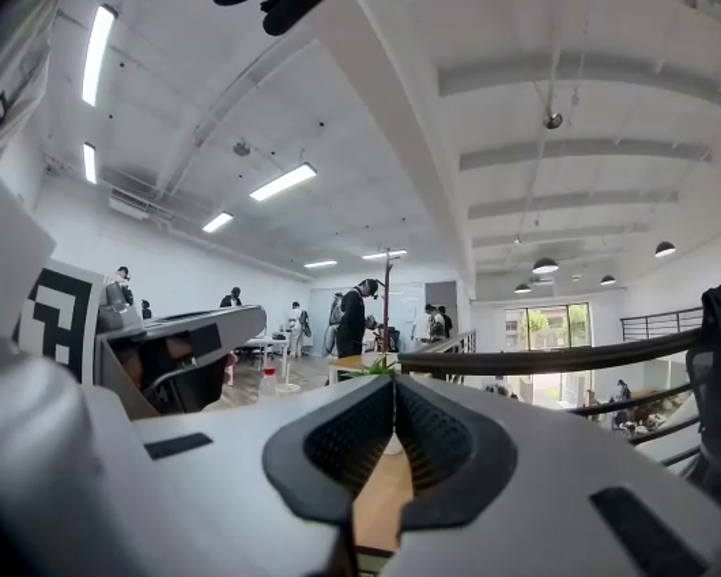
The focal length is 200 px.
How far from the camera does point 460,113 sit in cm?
197.6

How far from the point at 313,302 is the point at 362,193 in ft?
13.861

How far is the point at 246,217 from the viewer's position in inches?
204.66

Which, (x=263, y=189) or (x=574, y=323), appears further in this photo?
(x=574, y=323)

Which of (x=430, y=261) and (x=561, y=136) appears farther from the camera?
(x=430, y=261)

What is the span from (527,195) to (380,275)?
4566 millimetres

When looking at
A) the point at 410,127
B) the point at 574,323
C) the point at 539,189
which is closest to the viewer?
the point at 410,127

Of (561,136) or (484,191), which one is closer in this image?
(561,136)

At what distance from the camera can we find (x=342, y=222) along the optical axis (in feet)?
17.481

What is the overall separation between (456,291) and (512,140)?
13.239ft

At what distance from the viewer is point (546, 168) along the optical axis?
7.838ft

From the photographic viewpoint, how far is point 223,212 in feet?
11.153

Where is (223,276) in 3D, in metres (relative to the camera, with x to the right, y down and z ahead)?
(-3.980, -0.289, 5.576)

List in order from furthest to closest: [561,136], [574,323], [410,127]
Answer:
[574,323], [561,136], [410,127]

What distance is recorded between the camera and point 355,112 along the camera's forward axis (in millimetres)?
2186

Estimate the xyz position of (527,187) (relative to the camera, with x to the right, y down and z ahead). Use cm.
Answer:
(326.5, -201.6, 300.6)

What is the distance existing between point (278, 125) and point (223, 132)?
939 millimetres

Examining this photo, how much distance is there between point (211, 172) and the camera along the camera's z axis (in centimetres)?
337.1

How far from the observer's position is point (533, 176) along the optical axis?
2.668 metres

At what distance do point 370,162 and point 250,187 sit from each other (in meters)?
2.621

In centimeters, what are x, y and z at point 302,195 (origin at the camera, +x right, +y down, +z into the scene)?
(-129.5, -199.5, 421.1)

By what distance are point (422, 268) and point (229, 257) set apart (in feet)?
19.043

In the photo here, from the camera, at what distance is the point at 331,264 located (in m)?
6.897
